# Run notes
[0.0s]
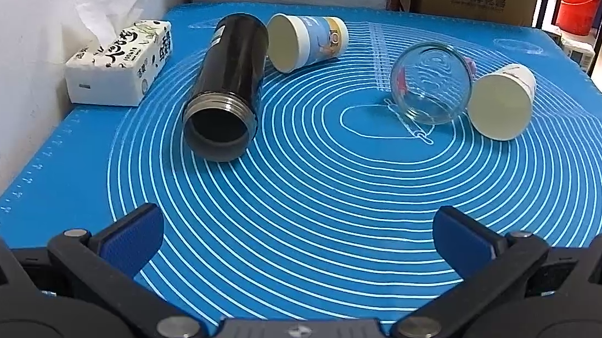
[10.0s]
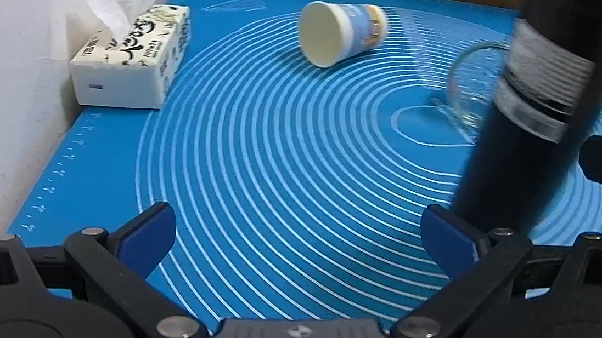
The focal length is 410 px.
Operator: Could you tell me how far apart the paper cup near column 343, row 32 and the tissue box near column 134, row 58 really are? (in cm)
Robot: Approx. 20 cm
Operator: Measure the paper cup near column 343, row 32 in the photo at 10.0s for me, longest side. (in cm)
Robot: Approx. 10 cm
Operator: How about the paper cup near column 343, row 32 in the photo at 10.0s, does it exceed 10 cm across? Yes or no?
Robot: No
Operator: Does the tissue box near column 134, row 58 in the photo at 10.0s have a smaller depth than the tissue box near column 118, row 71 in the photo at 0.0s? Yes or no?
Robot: Yes
